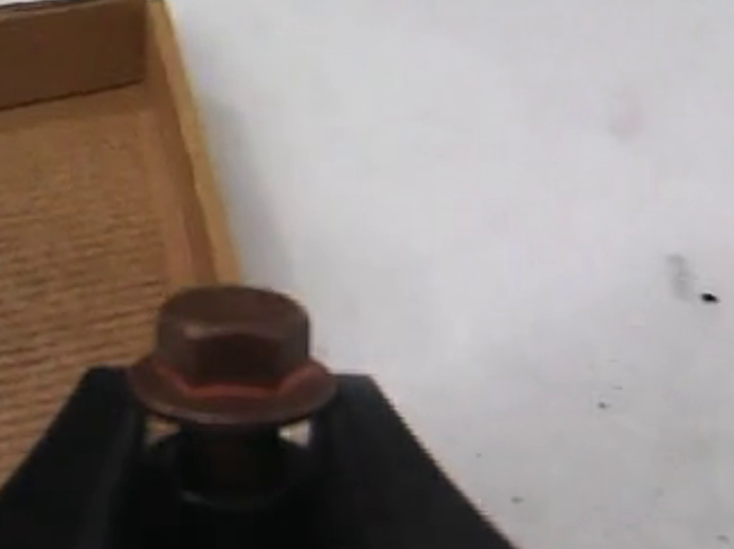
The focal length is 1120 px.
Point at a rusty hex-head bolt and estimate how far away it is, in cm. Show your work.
Location: (229, 367)
Endpoints: (144, 358), (311, 358)
Span in pixels = 311 − 144 = 167 px
Physical span ≈ 1.6 cm
Distance = focal length × physical span ÷ span in pixels = 1120 × 1.6 ÷ 167 = 10.7 cm
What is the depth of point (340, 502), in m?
0.096
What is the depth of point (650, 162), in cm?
34.8
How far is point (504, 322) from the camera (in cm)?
32.0
